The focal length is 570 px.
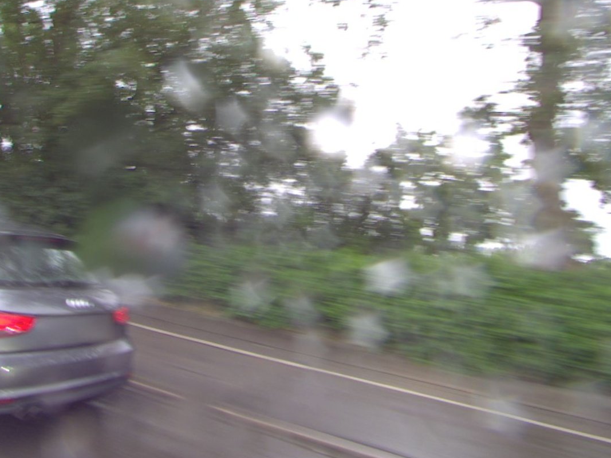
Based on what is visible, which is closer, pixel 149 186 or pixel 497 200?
pixel 149 186

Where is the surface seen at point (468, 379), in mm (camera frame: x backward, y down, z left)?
(-7625, 1878, -2065)

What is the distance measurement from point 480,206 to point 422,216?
2129 mm

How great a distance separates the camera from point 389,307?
8524mm

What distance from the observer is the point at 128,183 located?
10958 millimetres

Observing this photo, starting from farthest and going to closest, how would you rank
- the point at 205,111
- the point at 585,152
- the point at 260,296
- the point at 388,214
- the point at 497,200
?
the point at 388,214 > the point at 497,200 > the point at 205,111 > the point at 260,296 > the point at 585,152

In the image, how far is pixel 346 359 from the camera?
304 inches

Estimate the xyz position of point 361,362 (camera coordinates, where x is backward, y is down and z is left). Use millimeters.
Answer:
(-7728, 1727, -720)

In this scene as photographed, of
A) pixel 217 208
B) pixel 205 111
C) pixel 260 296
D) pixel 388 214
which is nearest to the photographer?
pixel 260 296

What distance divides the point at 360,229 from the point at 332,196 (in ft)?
14.2

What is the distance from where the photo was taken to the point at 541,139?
8.69 meters

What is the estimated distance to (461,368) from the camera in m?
7.93

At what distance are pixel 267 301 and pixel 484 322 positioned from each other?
3239mm

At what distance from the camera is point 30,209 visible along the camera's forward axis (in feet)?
38.2

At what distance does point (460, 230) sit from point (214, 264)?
27.1ft

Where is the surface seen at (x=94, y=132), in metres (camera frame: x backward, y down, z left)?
(-11.04, -1.89, 4.29)

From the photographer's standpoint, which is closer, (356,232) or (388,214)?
(388,214)

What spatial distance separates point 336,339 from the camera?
8.85m

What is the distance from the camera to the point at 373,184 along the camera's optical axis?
47.0ft

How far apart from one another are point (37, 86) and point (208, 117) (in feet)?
13.6

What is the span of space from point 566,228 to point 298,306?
3973 millimetres

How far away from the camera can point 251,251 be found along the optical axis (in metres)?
10.3

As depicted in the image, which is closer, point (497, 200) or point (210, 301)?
point (210, 301)
